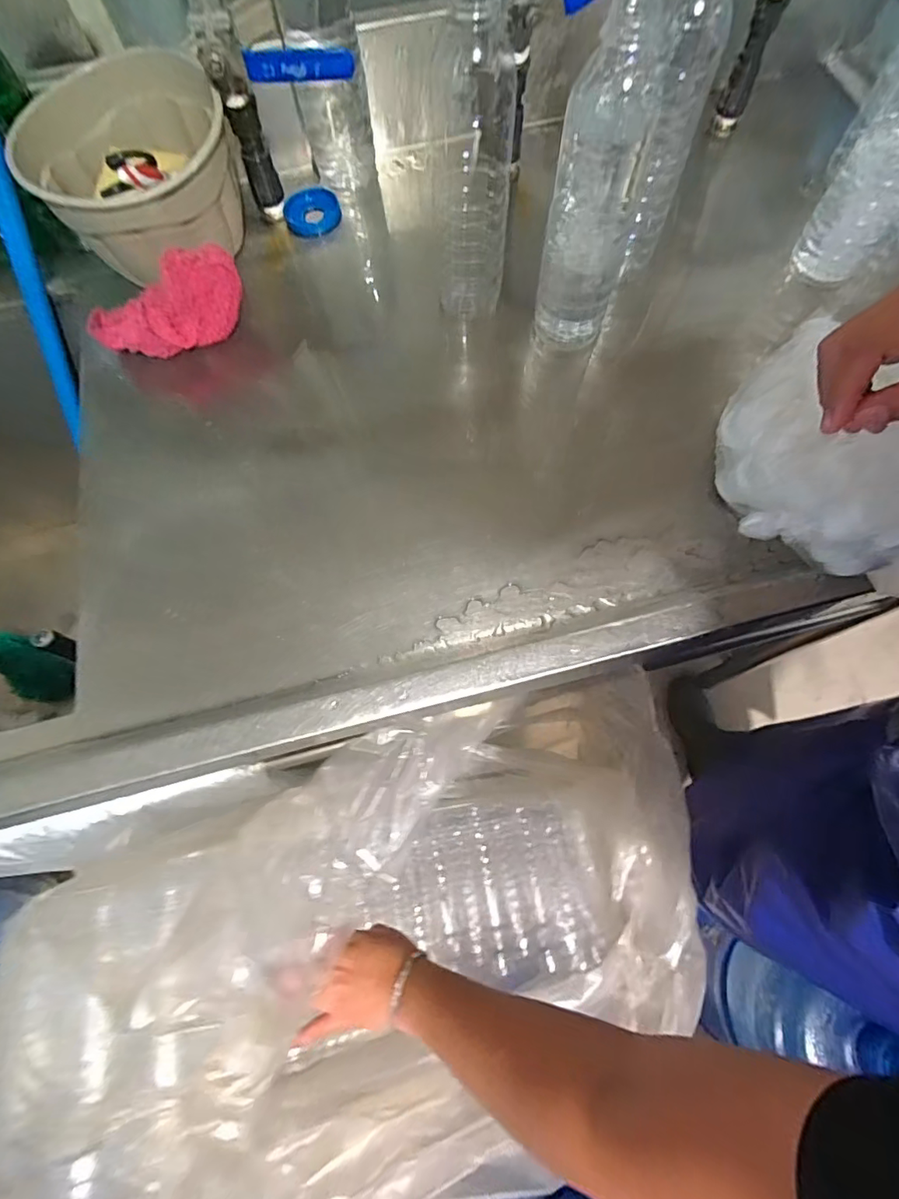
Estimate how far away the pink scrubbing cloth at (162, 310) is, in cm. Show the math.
Edges: (87, 329), (241, 283)
Physical size ≈ 13.9 cm
Size in the image = √((241 − 87)² + (329 − 283)²) = 161 px
Focal length ≈ 510 px
Depth = focal length × physical size / size in the image = 510 × 13.9 / 161 = 44.0 cm
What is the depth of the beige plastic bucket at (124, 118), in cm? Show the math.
Edges: (79, 67), (153, 282)
Physical size ≈ 20.0 cm
Size in the image = √((153 − 79)² + (282 − 67)²) = 227 px
Depth = focal length × physical size / size in the image = 510 × 20.0 / 227 = 44.9 cm
